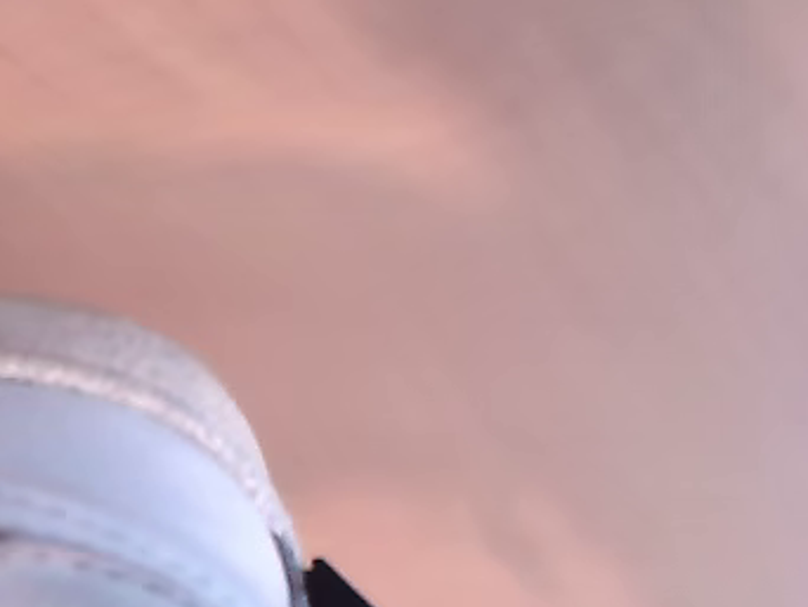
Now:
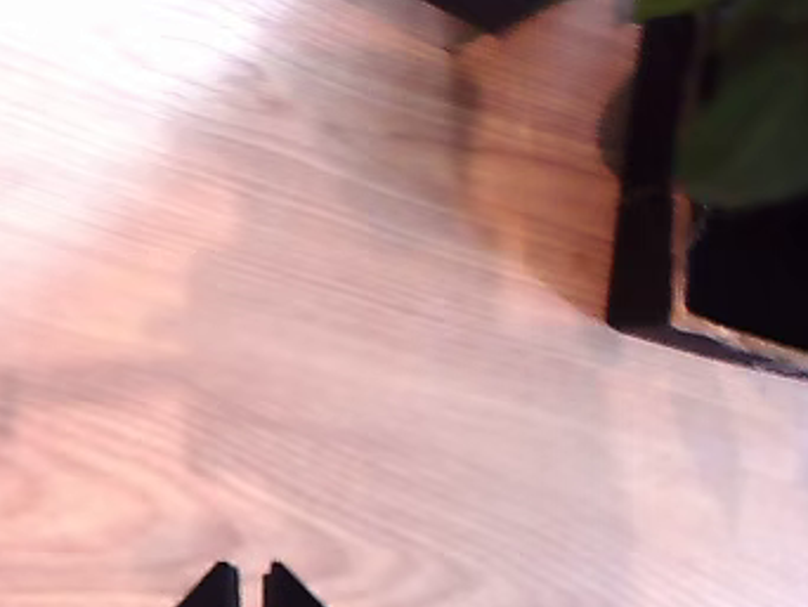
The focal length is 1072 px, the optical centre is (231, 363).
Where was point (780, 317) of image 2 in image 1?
out of view
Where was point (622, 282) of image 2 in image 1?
out of view
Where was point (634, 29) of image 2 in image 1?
out of view
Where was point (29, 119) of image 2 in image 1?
out of view
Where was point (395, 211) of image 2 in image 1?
out of view
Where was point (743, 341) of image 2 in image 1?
out of view
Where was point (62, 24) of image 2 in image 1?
out of view
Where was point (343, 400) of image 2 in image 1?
out of view
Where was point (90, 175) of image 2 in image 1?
out of view
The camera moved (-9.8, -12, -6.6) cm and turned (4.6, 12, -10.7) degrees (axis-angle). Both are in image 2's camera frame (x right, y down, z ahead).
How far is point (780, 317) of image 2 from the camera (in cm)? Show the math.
Same point in image 1: out of view, so can't triangulate
Depth by eye ≈ 39.7 cm
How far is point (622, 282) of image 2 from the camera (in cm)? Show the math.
Same point in image 1: out of view, so can't triangulate
Depth by eye ≈ 38.7 cm
